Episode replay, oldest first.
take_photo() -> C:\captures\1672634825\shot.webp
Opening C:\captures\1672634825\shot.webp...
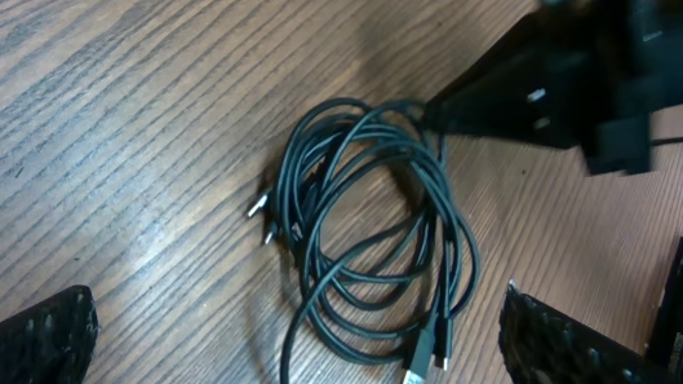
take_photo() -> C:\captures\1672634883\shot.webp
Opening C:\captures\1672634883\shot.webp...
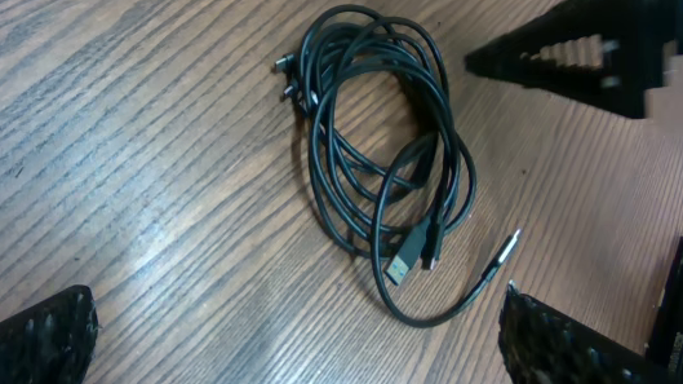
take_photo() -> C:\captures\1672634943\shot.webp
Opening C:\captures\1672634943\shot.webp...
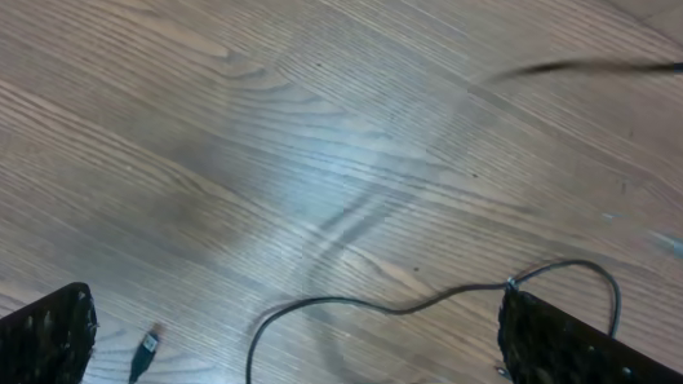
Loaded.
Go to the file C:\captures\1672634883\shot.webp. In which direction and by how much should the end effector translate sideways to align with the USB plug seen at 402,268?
Right 0.061 m.
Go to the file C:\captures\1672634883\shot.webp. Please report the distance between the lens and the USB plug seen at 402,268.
0.257 m.
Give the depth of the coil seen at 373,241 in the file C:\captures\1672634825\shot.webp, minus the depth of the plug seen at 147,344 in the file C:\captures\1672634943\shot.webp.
-0.140 m.
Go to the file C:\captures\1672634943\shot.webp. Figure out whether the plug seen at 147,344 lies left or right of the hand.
Left.
